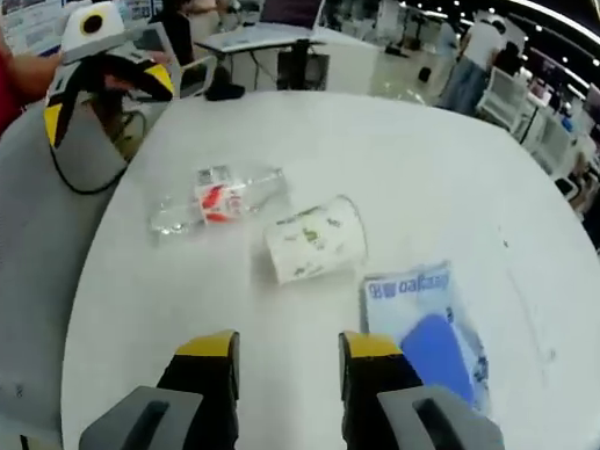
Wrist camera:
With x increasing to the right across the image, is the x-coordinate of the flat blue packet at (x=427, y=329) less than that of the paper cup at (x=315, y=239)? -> no
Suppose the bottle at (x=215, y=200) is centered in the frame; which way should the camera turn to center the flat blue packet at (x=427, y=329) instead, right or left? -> right
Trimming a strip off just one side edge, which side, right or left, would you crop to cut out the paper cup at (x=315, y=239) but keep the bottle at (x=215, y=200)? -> right
